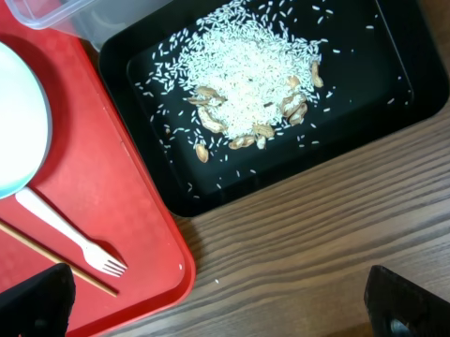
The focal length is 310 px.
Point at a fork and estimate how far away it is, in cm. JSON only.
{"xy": [100, 260], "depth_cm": 35.3}
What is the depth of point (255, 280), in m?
0.334
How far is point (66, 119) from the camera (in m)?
0.338
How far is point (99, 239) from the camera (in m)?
0.354
